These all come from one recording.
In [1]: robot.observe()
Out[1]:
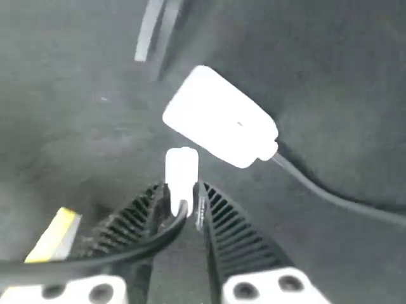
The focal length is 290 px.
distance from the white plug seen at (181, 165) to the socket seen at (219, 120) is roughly 3.1 centimeters
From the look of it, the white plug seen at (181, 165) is 13.1 centimeters from the camera.
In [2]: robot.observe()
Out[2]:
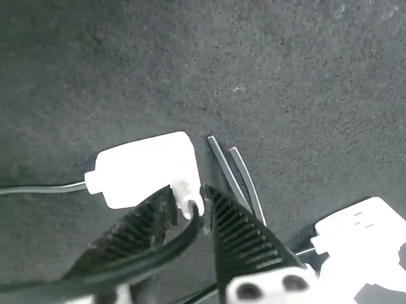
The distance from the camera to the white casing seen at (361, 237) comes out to 20.2 centimeters.
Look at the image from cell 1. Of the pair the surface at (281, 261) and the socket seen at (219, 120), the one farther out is the socket seen at (219, 120).
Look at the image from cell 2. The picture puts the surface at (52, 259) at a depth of 17.8 centimeters.
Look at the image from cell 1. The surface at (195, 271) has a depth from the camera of 20.8 centimeters.
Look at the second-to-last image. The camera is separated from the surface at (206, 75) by 14.2 centimeters.
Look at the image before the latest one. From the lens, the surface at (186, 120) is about 14.7 centimeters away.
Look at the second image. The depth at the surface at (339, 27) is 15.3 centimeters.
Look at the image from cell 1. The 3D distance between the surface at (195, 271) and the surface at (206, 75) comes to 14.1 centimeters.
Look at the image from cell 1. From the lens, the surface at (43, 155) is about 18.3 centimeters away.
